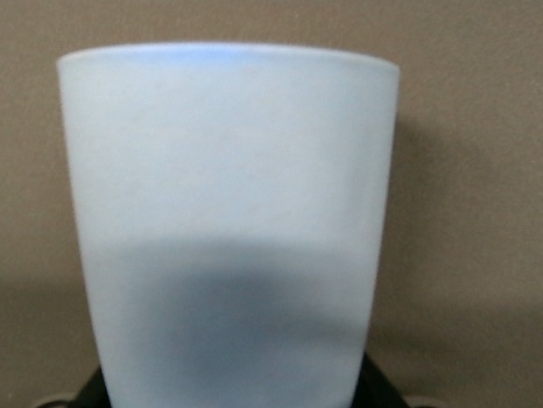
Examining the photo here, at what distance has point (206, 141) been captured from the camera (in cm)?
7.6

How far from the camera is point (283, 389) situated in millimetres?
94

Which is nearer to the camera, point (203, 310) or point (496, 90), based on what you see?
point (203, 310)

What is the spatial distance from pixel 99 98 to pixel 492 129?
118 mm

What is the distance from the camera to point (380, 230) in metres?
0.104

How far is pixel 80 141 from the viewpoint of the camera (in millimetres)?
87

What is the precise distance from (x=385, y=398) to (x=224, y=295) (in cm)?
6.1

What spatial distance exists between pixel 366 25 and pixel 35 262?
0.148 meters

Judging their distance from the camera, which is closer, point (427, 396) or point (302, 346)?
point (302, 346)

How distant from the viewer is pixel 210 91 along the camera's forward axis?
74 mm

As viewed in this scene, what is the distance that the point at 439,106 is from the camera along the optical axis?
145 millimetres

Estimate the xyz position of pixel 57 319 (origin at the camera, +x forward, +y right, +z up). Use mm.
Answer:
(169, -81, -44)

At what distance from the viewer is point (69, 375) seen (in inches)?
6.63

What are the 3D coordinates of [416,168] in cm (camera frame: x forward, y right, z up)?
(14.6, 4.7, 1.1)

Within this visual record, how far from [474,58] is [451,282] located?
0.071 m

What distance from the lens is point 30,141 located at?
170 millimetres

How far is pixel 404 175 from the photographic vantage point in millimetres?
147

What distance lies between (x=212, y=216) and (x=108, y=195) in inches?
0.84

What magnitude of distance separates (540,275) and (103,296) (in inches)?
5.03

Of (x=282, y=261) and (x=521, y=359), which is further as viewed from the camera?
(x=521, y=359)

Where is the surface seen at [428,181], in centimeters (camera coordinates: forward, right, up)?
(14.6, 5.0, 0.7)
